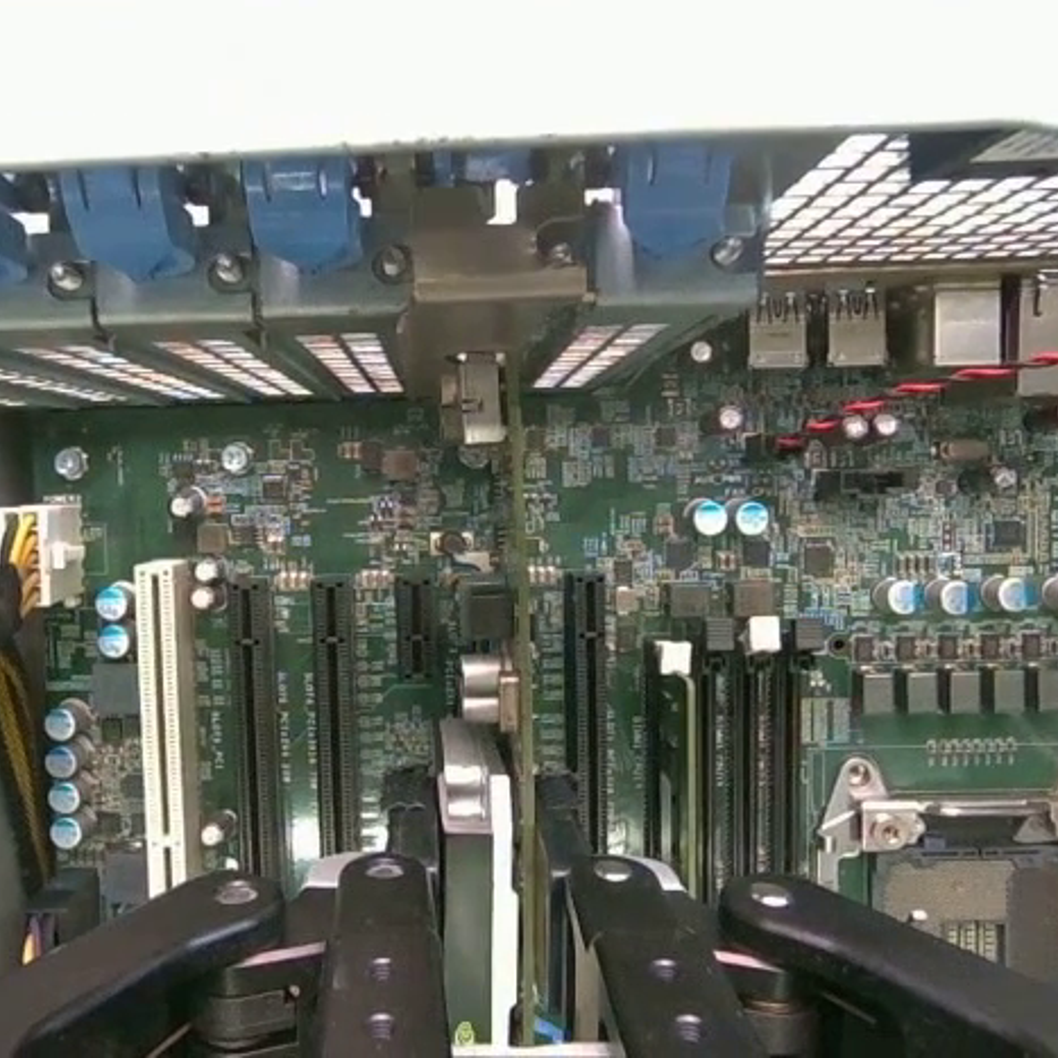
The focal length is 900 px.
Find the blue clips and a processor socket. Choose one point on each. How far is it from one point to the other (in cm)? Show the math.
Blue clips: at (302, 209), depth ≈ 9.7 cm
Processor socket: at (970, 857), depth ≈ 21.6 cm
Gap across the image ≈ 18.7 cm
Depth gap = 21.6 - 9.7 = 11.9 cm
Straight-line distance = √(gap across the image² + depth gap²) = √(18.7² + 11.9²) = 22.2 cm
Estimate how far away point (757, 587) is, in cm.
21.4
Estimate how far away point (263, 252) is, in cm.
10.1
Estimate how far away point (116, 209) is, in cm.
9.6
